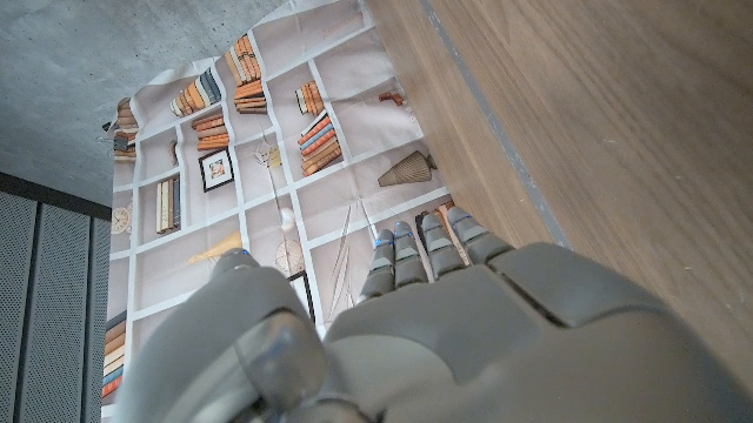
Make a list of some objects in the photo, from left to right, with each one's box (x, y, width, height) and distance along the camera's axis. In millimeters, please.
1. gray perforated panel: [82, 219, 29, 204]; 1283 mm
2. bookshelf print curtain: [113, 0, 338, 354]; 714 mm

